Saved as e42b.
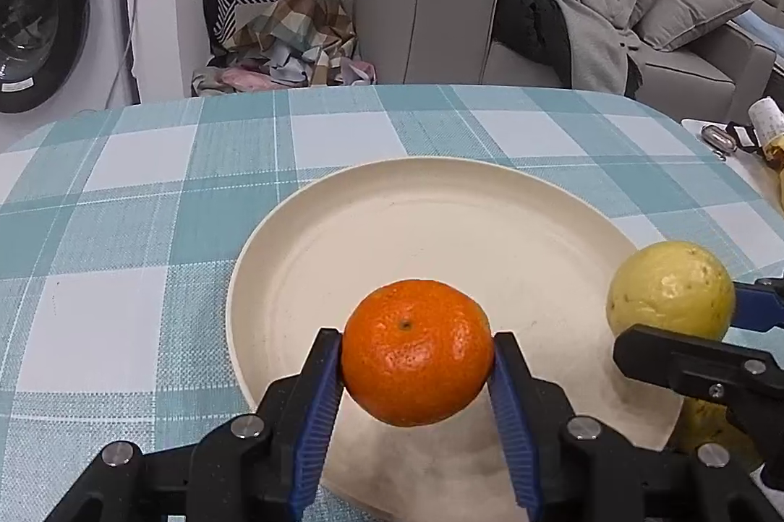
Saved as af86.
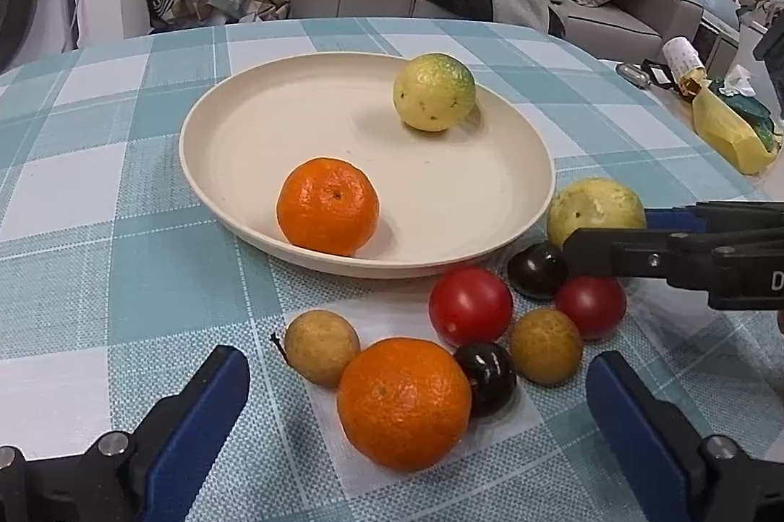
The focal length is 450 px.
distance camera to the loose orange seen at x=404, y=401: 113 millimetres
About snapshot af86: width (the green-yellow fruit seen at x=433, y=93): 49 millimetres
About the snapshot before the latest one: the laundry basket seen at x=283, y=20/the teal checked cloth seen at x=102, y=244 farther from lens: The laundry basket
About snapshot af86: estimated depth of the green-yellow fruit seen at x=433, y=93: 242 millimetres
